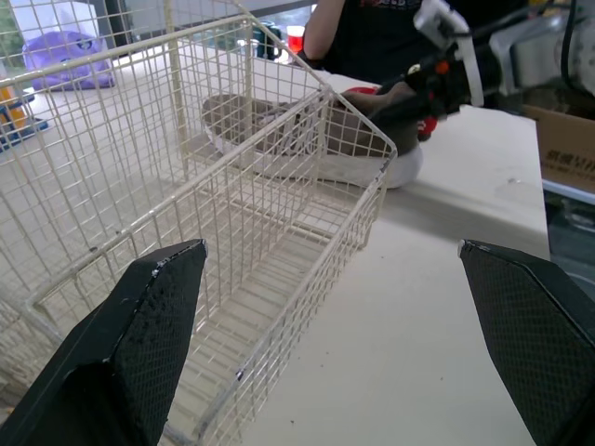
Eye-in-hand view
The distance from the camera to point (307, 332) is 0.252 m.
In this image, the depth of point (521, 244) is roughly 0.355 m.
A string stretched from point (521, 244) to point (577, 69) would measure 0.160 m.
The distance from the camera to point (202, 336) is 0.240 m.
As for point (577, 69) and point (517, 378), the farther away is point (577, 69).
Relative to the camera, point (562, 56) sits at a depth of 0.302 m.
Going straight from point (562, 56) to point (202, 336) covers 0.363 m.
